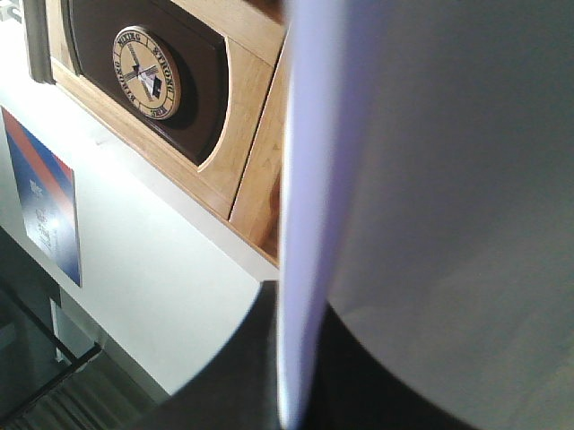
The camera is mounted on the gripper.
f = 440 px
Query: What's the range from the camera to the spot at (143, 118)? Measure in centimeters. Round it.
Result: 87 cm
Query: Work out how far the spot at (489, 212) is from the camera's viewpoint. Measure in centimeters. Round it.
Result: 36 cm
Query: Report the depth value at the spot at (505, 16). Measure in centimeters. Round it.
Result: 32 cm
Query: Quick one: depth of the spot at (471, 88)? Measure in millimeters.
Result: 336 mm
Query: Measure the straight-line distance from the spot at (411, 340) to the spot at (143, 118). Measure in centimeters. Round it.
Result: 66 cm
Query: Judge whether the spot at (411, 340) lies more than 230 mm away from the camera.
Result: yes
